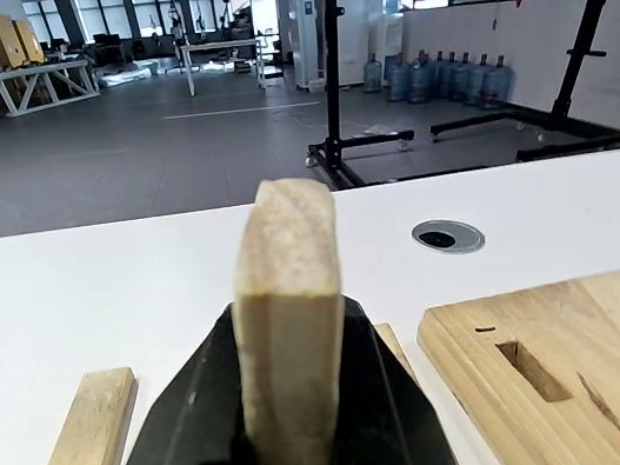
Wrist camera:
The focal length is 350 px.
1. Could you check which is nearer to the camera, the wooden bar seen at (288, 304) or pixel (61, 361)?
wooden bar seen at (288, 304)
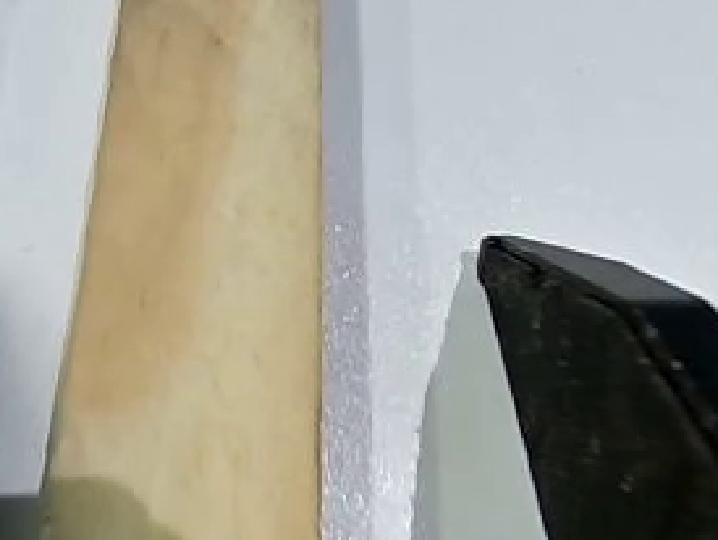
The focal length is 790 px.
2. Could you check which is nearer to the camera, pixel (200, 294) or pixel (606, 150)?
pixel (200, 294)
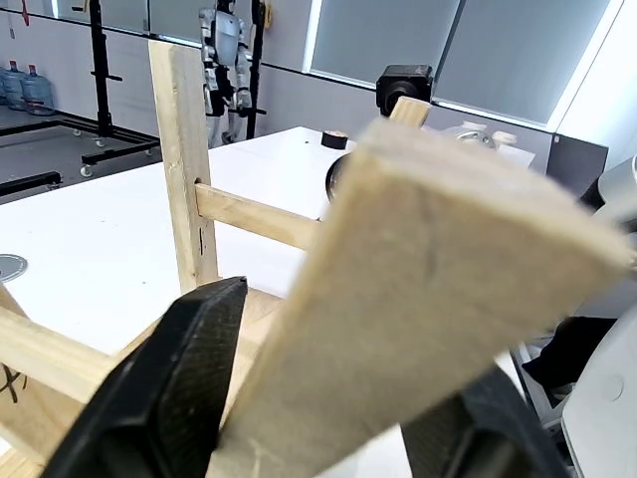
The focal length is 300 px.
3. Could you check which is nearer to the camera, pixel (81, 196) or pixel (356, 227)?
pixel (356, 227)
